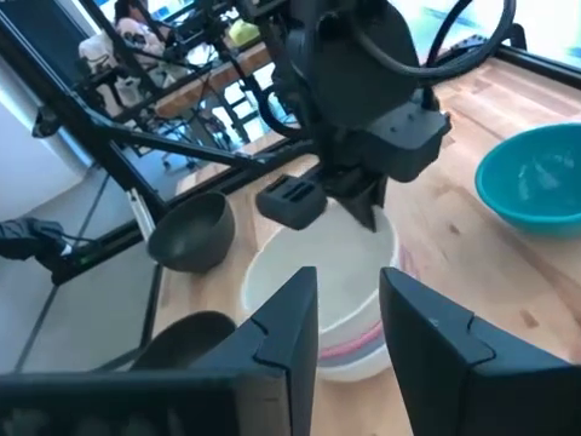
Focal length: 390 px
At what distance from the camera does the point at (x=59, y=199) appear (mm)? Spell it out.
Four thousand one hundred seventy-seven millimetres.
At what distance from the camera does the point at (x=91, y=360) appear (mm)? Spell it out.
Two thousand one hundred fourteen millimetres.
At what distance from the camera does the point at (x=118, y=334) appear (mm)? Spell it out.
Two thousand one hundred fifty-eight millimetres.
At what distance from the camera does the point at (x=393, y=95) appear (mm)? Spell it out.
Two hundred twenty-eight millimetres.
